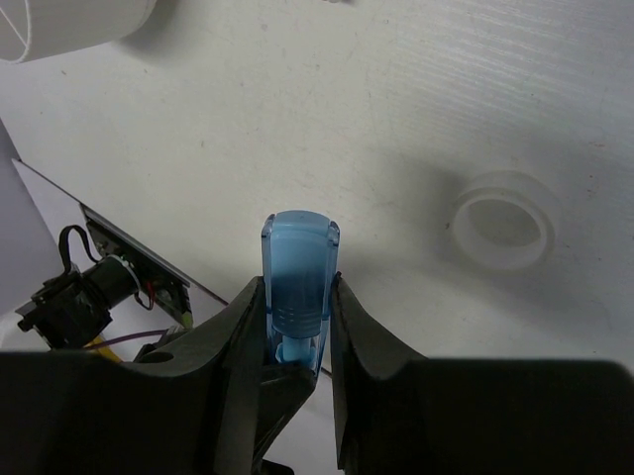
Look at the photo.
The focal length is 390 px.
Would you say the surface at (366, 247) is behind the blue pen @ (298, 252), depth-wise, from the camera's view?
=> Yes.
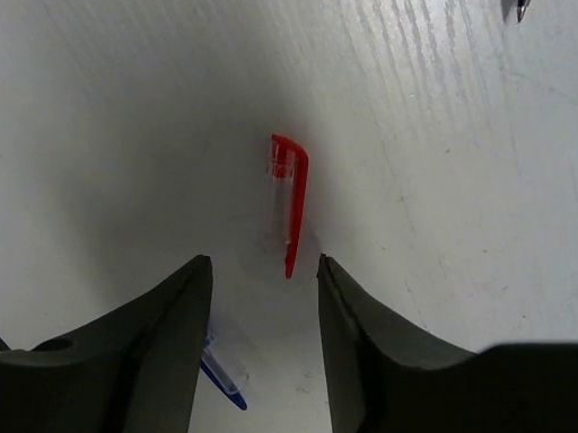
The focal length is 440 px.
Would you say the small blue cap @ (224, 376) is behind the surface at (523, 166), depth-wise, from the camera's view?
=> Yes.
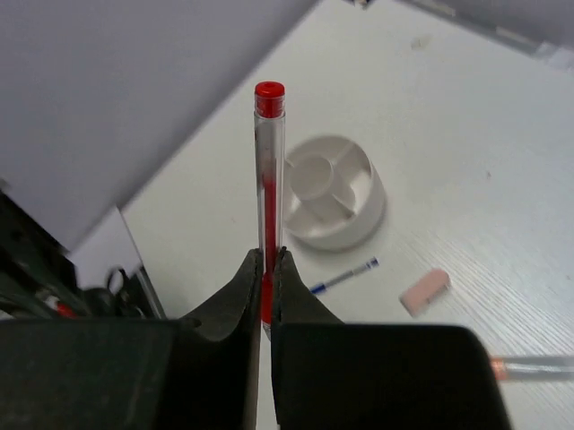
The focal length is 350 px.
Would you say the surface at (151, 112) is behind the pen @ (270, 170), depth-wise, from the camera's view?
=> Yes.
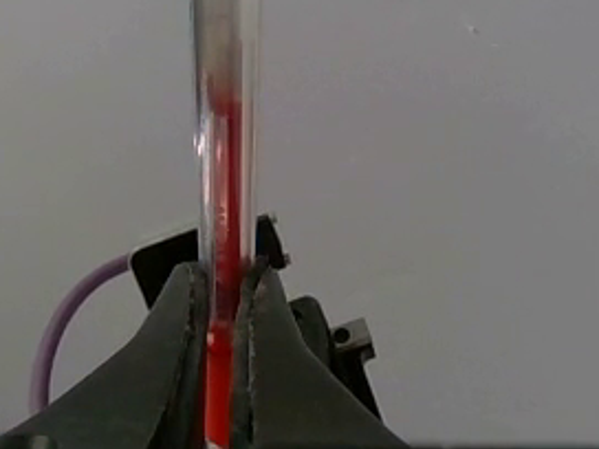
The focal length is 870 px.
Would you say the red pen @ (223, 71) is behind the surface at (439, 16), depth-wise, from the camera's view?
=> No.
